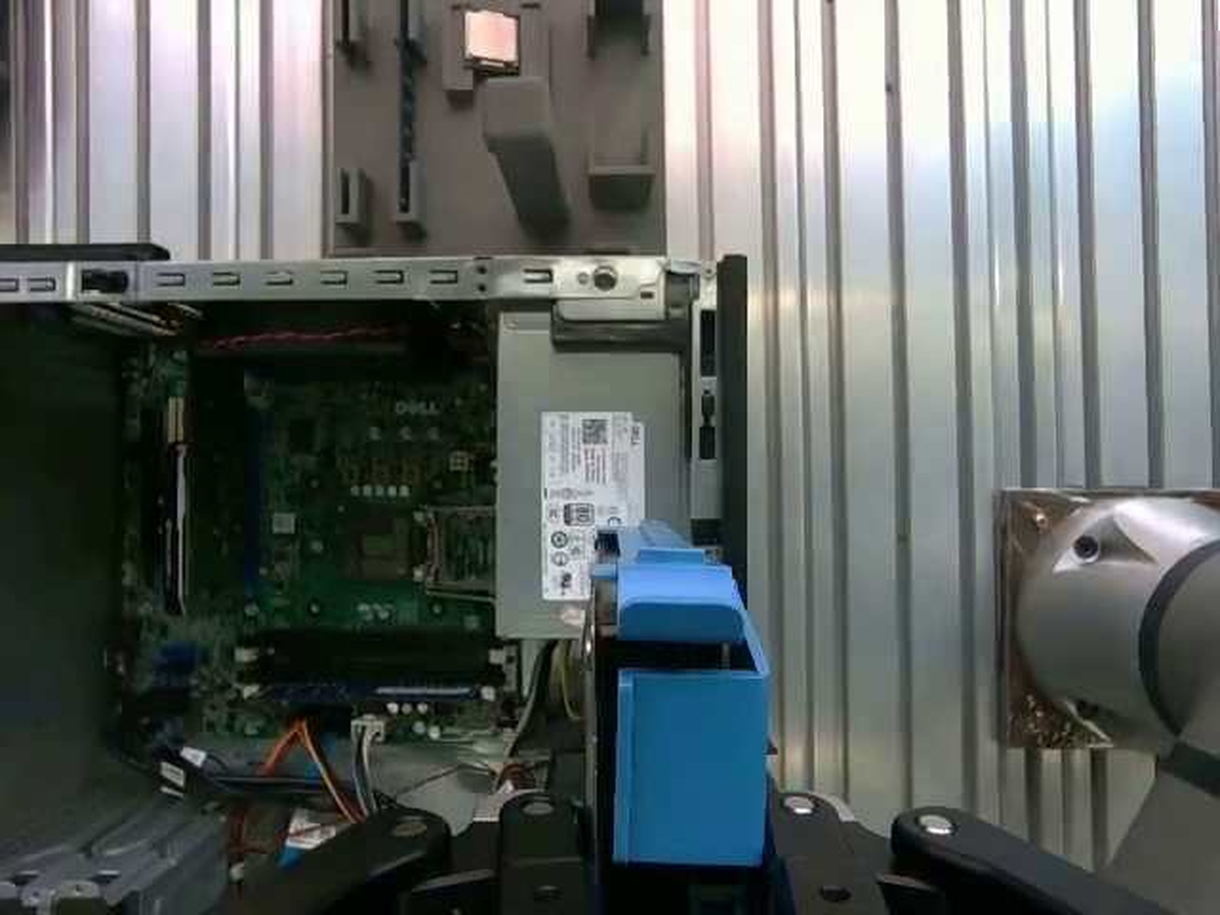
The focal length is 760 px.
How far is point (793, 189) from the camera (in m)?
0.48
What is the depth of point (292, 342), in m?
0.31
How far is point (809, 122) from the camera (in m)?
0.48
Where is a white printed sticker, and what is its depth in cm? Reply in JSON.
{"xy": [591, 448], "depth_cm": 31.4}
